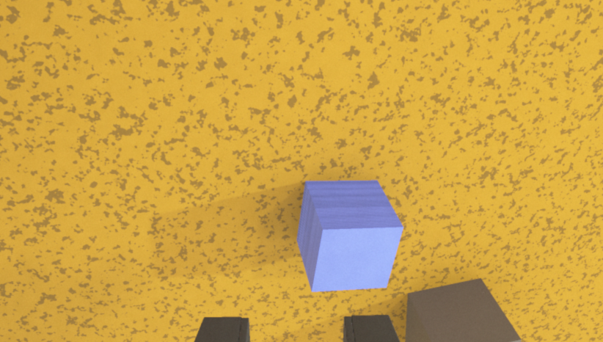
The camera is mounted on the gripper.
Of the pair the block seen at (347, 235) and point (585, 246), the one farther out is point (585, 246).
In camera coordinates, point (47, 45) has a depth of 19.3 cm.
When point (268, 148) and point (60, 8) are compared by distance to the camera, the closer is point (60, 8).
